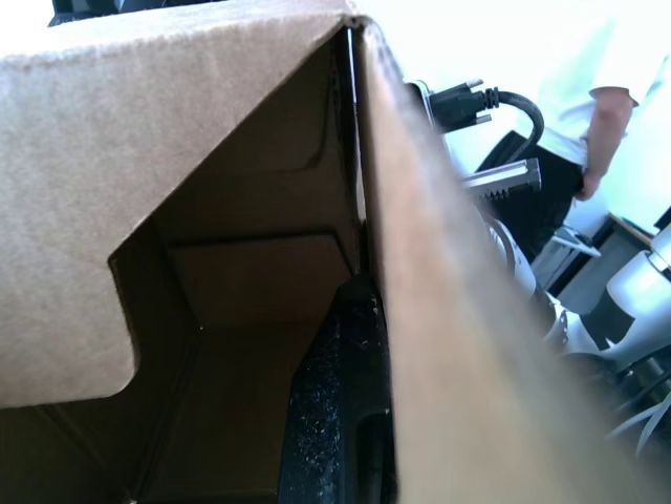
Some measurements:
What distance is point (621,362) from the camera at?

Roughly 0.351 m

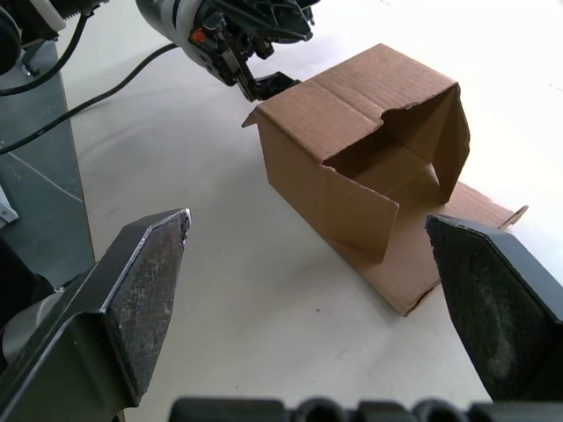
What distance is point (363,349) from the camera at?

Roughly 0.162 m

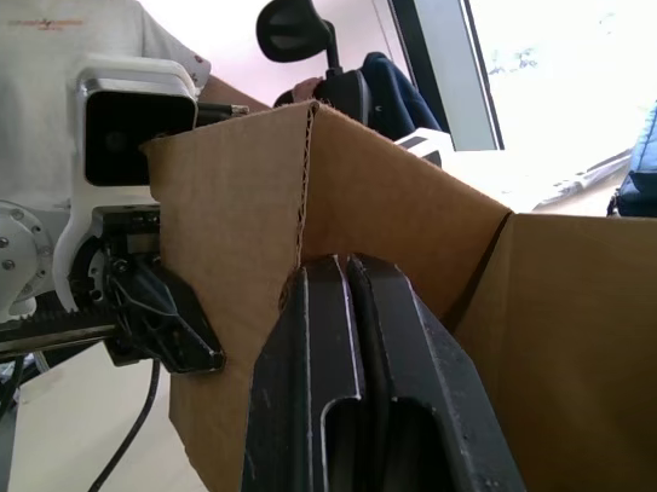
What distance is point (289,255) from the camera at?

Roughly 0.096 m

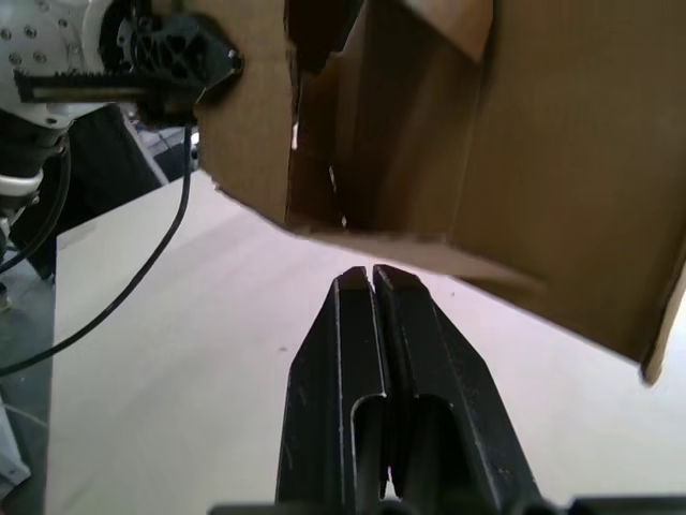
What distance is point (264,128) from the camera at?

Roughly 0.116 m

